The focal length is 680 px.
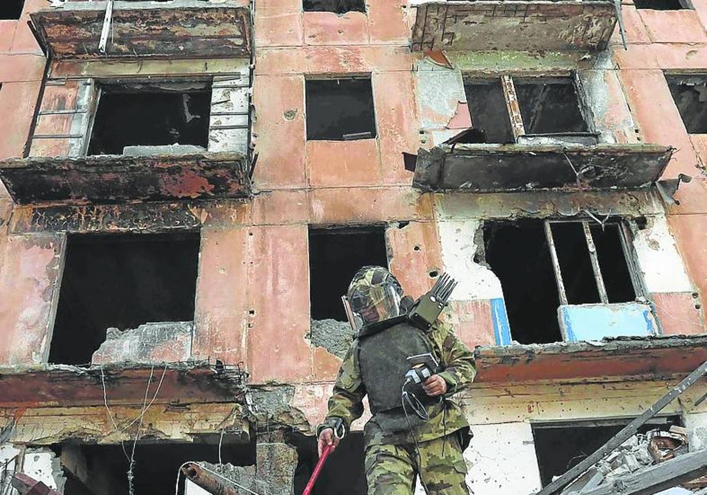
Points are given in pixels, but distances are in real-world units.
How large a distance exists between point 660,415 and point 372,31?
7.89 metres

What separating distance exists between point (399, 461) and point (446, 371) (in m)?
0.72

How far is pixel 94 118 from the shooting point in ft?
36.7

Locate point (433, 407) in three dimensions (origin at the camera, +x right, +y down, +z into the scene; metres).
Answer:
(0.57, 1.14, 4.84)

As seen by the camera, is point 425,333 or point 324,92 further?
point 324,92

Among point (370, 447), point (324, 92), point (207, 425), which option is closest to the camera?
point (370, 447)

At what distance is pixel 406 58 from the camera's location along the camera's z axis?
39.0ft

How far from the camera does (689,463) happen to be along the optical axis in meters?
3.53

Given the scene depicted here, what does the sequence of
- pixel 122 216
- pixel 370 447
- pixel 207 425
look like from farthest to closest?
pixel 122 216 → pixel 207 425 → pixel 370 447

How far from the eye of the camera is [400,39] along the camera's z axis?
12141mm

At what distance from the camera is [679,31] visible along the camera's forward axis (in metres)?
12.5

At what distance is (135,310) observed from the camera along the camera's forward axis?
514 inches

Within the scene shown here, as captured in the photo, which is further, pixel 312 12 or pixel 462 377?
pixel 312 12

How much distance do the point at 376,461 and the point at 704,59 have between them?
1080 cm

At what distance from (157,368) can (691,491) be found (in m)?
5.84

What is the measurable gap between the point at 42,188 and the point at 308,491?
7305 millimetres

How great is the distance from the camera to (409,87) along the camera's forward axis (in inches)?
454

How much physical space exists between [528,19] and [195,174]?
20.2 ft

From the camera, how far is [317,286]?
1270cm

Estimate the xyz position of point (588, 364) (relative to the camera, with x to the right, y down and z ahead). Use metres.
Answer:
(2.98, 1.48, 8.61)

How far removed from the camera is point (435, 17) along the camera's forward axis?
446 inches

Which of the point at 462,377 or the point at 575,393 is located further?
the point at 575,393

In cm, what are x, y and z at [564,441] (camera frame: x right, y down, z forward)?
(367, 336, 1178)
